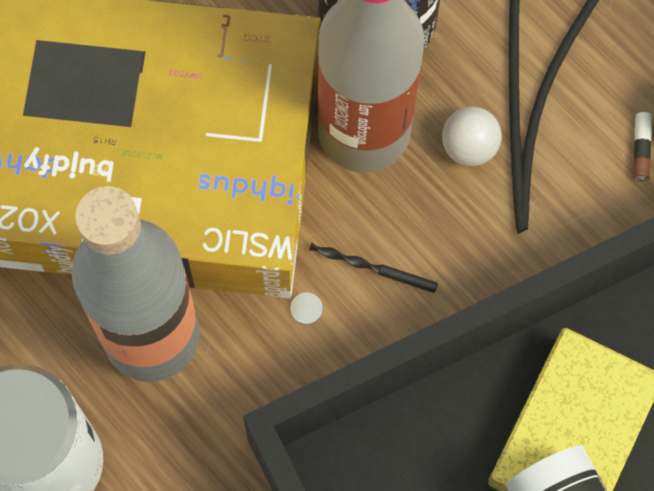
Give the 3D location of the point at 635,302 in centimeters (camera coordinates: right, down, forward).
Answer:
(19.3, 3.6, 102.6)

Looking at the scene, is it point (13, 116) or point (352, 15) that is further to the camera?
point (13, 116)

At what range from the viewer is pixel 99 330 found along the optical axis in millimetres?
918

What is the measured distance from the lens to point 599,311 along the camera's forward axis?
1024 mm

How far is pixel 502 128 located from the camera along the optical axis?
1.064 m

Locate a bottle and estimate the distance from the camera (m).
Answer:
[133, 288], 0.856 m

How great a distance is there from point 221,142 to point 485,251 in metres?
0.182

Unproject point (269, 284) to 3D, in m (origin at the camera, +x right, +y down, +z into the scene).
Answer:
(-0.035, 0.024, 1.002)

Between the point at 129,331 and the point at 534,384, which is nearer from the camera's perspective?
the point at 129,331

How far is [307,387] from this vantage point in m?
0.934

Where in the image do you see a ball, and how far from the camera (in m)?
[472,136], 1.023 m

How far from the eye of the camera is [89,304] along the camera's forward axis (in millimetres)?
877

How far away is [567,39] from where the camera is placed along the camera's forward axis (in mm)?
1076

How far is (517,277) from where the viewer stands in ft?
3.390

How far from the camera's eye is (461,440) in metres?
0.998

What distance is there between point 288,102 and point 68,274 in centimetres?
17.7

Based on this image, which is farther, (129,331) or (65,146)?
(65,146)

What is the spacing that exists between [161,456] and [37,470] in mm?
137

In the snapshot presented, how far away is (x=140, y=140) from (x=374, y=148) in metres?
0.144
